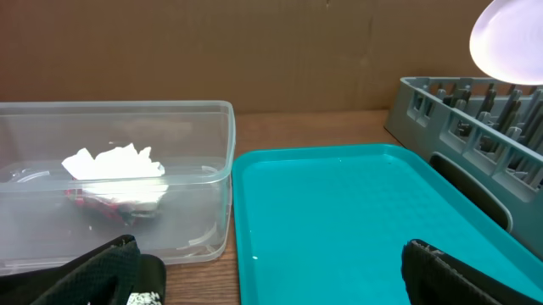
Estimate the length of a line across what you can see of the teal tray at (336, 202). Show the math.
Physical span ≈ 30.5 cm
Opposite edges: (236, 228), (492, 221)
Span in the image = sqrt((492 - 236)^2 + (228 - 221)^2) = 256 px
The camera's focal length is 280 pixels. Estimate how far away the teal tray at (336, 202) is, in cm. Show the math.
Distance = focal length * physical span / span in the image = 280 * 30.5 / 256 = 33.4 cm
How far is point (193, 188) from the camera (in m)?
0.232
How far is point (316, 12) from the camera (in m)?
0.532
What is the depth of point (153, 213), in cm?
24.3
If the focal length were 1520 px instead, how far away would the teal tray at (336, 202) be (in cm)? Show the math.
Distance = focal length * physical span / span in the image = 1520 * 30.5 / 256 = 181.1 cm
